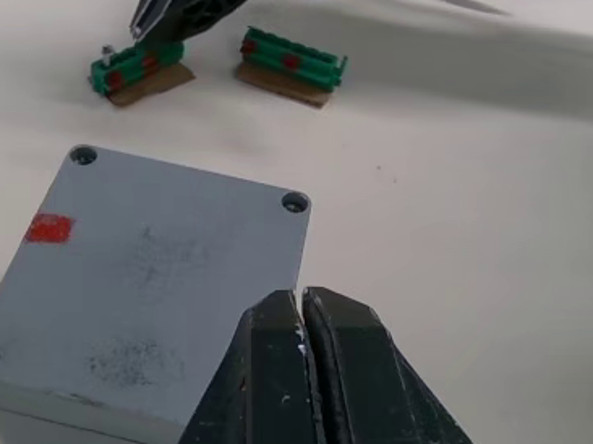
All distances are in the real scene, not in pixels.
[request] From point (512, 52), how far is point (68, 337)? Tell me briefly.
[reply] My estimate is 0.302 meters.
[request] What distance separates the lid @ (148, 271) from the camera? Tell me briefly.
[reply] About 0.156 meters.
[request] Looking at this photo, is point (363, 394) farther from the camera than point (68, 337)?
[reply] no
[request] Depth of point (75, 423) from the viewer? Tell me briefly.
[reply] Maybe 0.145 meters.
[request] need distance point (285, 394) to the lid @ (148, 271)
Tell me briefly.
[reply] Roughly 0.096 meters in a straight line.
